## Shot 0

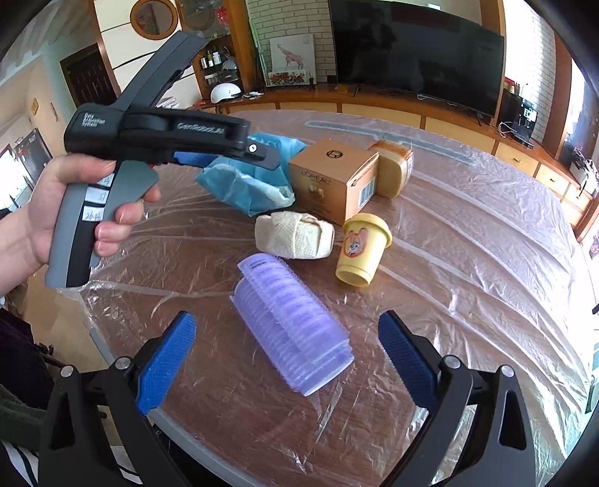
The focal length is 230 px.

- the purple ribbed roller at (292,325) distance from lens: 10.4 cm
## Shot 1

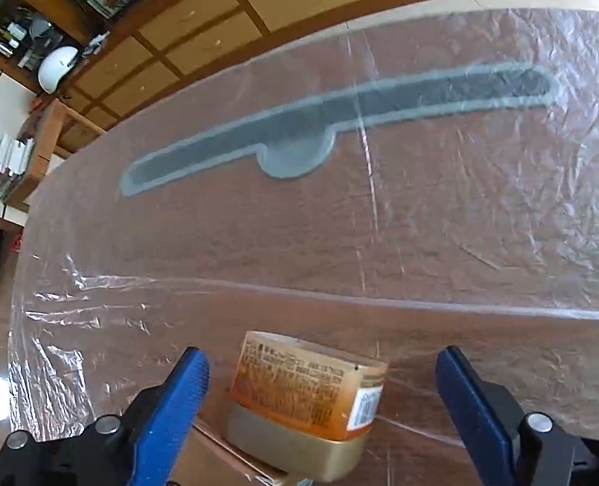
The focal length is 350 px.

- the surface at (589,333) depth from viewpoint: 9.2 cm
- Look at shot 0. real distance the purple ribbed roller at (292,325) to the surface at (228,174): 13.8 cm
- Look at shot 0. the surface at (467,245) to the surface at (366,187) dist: 10.5 cm
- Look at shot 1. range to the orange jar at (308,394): 9.0 cm
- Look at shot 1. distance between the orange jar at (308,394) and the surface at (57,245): 27.9 cm
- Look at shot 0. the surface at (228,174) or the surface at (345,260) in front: The surface at (345,260)
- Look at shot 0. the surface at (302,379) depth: 9.5 cm
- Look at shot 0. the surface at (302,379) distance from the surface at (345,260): 7.7 cm
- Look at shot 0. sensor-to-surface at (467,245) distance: 15.6 cm
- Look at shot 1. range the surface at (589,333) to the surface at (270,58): 22.7 cm
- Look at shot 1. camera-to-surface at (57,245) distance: 25.6 cm
